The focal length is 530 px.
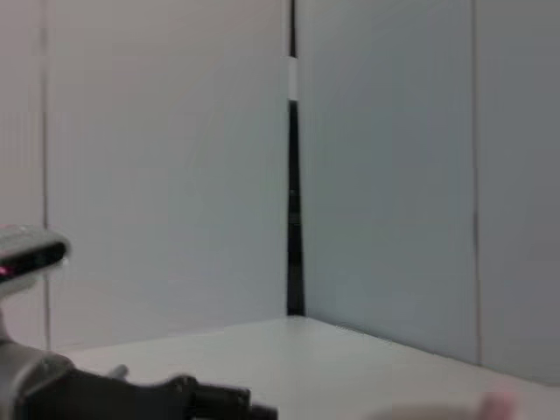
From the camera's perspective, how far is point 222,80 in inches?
34.76

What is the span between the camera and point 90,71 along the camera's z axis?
758 mm

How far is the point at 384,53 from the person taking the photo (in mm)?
779

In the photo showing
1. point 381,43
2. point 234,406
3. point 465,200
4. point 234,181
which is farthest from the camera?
point 234,181

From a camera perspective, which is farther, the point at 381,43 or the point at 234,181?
the point at 234,181

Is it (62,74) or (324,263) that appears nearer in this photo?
(62,74)

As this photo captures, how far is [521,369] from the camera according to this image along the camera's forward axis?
60.0 cm

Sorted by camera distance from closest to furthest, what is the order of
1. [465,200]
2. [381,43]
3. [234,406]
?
[234,406] → [465,200] → [381,43]

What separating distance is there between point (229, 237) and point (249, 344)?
201 millimetres

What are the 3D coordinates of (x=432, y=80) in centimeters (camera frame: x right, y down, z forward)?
(19.4, -17.3, 70.3)

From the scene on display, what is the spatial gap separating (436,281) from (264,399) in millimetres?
288

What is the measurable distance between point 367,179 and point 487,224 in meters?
0.22

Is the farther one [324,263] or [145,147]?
[324,263]

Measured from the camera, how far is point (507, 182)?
2.010 ft

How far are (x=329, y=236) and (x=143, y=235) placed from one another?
30.6 centimetres

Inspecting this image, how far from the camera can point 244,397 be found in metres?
0.33

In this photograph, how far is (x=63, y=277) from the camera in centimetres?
74.2

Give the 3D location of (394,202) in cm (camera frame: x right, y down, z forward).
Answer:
(15.7, -1.3, 76.9)

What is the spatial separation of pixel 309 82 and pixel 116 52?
1.082 ft

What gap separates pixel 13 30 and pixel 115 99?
6.03 inches

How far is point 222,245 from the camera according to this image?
891 millimetres

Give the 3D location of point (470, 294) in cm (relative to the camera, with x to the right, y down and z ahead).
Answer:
(22.8, 10.3, 65.9)

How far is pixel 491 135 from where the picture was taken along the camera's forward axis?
2.067ft
